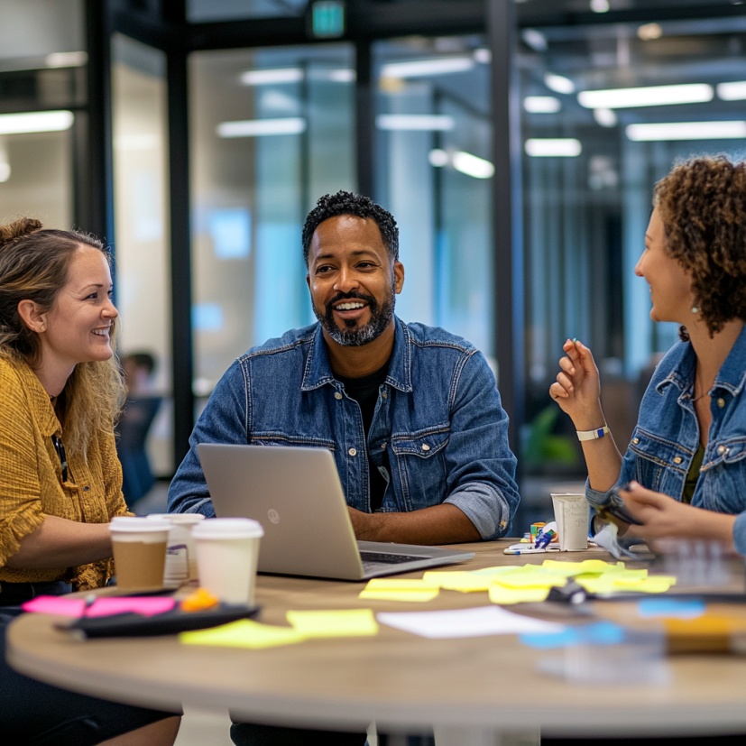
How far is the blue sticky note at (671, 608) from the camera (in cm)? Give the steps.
Edge pixels: (637, 607), (705, 607)
Physical size ≈ 8.4 cm
Apparent size = 705 − 637 = 68 px
Focal length ≈ 1050 px
Distance from the camera = focal length × physical size ÷ apparent size = 1050 × 8.4 ÷ 68 = 129.7 cm
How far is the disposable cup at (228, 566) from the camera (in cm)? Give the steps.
Edge pixels: (228, 518), (229, 603)
Physical size ≈ 11.5 cm
Apparent size = √((229 − 228)² + (603 − 518)²) = 85 px
Distance from the camera = focal length × physical size ÷ apparent size = 1050 × 11.5 ÷ 85 = 142.1 cm
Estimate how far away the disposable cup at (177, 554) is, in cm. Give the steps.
Edge pixels: (176, 513), (176, 587)
Physical size ≈ 11.5 cm
Apparent size = 587 − 513 = 74 px
Distance from the camera = focal length × physical size ÷ apparent size = 1050 × 11.5 ÷ 74 = 163.2 cm
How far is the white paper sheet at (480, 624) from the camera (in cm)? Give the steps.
Edge pixels: (377, 617), (561, 625)
Physical size ≈ 23.8 cm
Apparent size = √((561 − 377)² + (625 − 617)²) = 184 px
Distance from the camera = focal length × physical size ÷ apparent size = 1050 × 23.8 ÷ 184 = 135.8 cm
